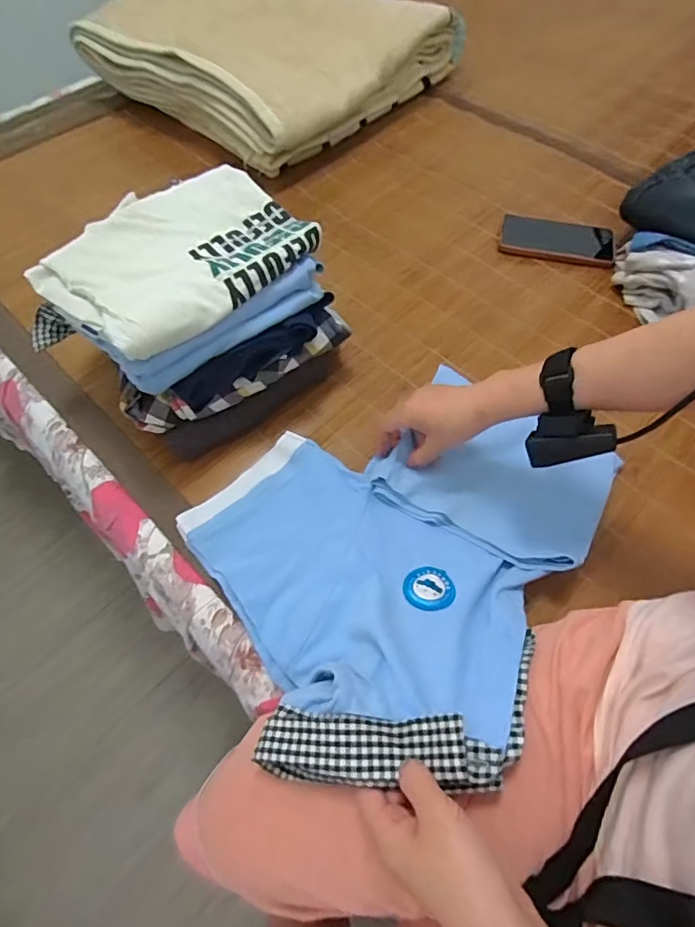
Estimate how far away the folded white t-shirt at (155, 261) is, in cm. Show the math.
Edges: (25, 276), (320, 228)
Physical size ≈ 30.4 cm
Size in pixels = √((320 - 25)² + (276 - 228)²) = 299 px
Focal length ≈ 510 px
Distance from the camera = focal length × physical size / size in pixels = 510 × 30.4 / 299 = 51.9 cm
